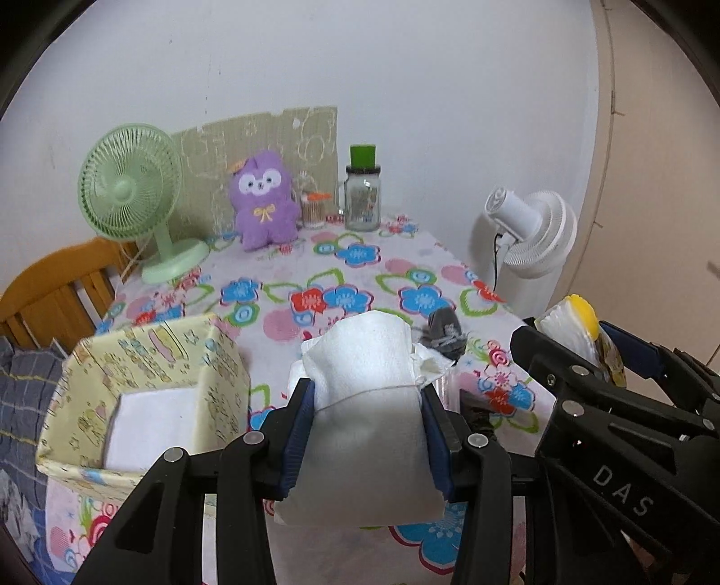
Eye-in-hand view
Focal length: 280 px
[request] The spot at pixel column 393, row 421 closer than 20 cm to the lens?
Options: No | Yes
[reply] Yes
[request] The spot at pixel column 194, row 159 closer than 20 cm to the lens?
Options: Yes | No
[reply] No
[request] The spot at pixel column 571, row 387 closer than 3.8 cm to the lens?
Options: Yes | No
[reply] No
